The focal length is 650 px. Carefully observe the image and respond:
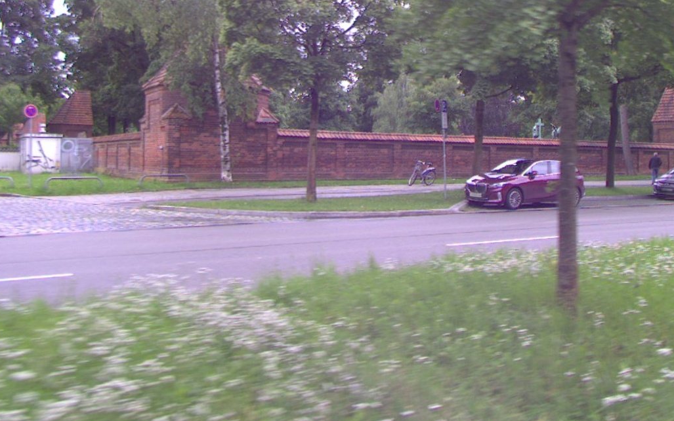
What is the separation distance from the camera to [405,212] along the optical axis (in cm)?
1819

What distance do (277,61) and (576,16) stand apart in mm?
12182

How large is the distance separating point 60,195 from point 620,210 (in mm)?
17298

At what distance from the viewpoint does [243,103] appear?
2420 cm

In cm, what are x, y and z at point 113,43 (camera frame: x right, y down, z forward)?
(-1789, -1290, 5128)

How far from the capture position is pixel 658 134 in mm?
45391

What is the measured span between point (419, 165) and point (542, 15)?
93.5ft

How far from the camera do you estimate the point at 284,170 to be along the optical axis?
2794 cm

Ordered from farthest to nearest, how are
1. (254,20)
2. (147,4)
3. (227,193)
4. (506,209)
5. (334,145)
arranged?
(334,145), (147,4), (227,193), (506,209), (254,20)

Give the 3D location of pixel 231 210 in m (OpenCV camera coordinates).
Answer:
(-2.81, -0.02, 17.33)

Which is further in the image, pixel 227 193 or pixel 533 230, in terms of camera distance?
pixel 227 193

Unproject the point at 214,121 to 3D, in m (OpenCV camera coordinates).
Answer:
(-4.97, -3.48, 26.14)

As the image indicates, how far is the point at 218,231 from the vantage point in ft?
43.8

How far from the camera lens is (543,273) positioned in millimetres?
6218

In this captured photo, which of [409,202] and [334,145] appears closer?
[409,202]

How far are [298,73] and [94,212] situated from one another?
6287 mm

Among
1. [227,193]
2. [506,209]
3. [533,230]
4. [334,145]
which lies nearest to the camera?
[533,230]

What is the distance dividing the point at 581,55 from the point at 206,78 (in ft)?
67.2

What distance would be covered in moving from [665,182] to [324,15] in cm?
1636

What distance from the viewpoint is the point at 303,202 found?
1836cm

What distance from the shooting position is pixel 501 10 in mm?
4380

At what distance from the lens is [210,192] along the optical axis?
2169 centimetres

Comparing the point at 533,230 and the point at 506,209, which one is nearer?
the point at 533,230
